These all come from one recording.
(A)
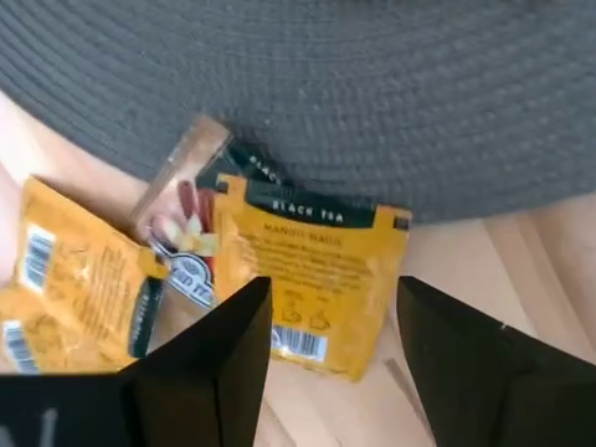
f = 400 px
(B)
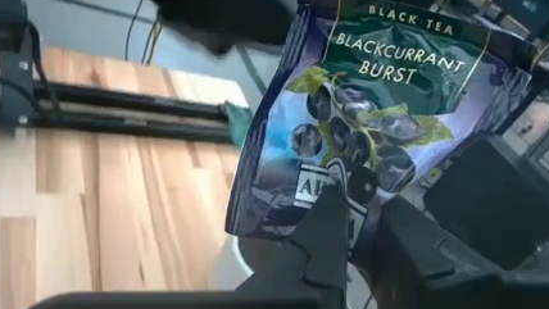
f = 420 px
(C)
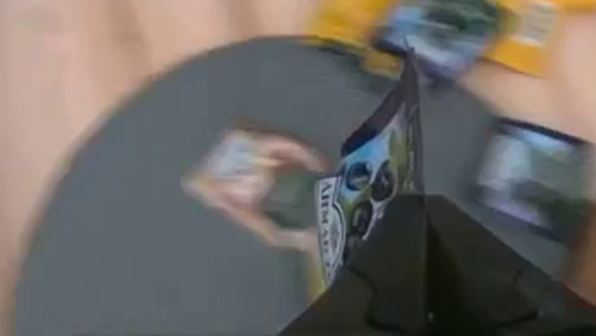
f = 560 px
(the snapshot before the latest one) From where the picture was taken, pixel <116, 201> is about 19.4 in away.
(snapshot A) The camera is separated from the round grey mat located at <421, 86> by 4.7 in.
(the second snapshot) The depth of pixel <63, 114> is 21.2 in.
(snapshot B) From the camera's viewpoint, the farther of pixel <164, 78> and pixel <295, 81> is pixel <164, 78>.
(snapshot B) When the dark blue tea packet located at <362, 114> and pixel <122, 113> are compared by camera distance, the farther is pixel <122, 113>.
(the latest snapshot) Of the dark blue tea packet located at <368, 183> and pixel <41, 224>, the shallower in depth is the dark blue tea packet located at <368, 183>.
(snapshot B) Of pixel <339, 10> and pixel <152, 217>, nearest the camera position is pixel <339, 10>.
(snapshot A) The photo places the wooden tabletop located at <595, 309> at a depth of 5.1 in.
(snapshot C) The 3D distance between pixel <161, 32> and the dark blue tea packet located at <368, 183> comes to 12.1 in.
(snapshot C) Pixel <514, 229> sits 13.0 in from the camera.
